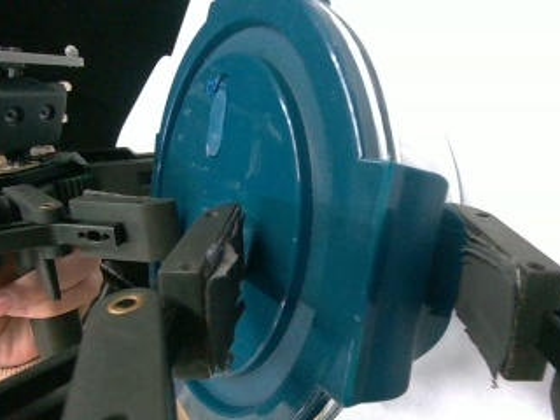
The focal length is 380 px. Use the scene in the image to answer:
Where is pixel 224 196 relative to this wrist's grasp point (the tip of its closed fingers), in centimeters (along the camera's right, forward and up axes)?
(-3.8, 3.1, 1.1)

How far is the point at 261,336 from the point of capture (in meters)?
0.104

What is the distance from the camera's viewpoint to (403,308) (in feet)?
0.252

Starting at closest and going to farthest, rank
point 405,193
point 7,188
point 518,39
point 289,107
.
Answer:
point 405,193 < point 289,107 < point 518,39 < point 7,188

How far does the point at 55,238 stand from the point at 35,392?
0.317 feet

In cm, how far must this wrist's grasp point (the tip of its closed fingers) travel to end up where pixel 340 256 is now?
3.3

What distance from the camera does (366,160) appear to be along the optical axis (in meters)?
0.074

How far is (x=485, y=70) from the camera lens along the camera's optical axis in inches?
6.04

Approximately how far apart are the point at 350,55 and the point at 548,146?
0.303ft

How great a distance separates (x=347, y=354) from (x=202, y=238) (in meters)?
0.039

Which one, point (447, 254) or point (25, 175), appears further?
point (25, 175)

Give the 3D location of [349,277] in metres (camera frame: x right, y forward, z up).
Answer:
(0.014, 0.076, -0.014)

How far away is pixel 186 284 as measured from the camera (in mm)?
71

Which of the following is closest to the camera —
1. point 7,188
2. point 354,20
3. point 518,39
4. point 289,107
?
point 289,107

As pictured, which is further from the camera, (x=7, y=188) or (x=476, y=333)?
(x=7, y=188)

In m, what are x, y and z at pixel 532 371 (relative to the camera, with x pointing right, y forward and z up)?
(0.048, 0.069, -0.031)

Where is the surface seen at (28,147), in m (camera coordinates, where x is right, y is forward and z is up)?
(-0.134, 0.215, 0.033)

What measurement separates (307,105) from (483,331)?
0.209ft

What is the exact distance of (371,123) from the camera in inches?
3.12

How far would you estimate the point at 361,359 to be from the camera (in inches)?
2.95

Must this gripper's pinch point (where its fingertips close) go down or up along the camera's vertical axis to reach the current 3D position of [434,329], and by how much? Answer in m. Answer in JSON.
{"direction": "down", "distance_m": 0.024}

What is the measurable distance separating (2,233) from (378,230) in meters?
0.137

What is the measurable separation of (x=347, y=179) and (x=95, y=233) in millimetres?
112

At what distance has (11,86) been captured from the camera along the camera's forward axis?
199 millimetres

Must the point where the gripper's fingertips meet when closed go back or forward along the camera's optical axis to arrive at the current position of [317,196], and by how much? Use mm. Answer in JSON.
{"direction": "back", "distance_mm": 24}

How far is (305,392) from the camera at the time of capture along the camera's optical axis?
3.49 inches

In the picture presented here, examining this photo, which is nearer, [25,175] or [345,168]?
[345,168]
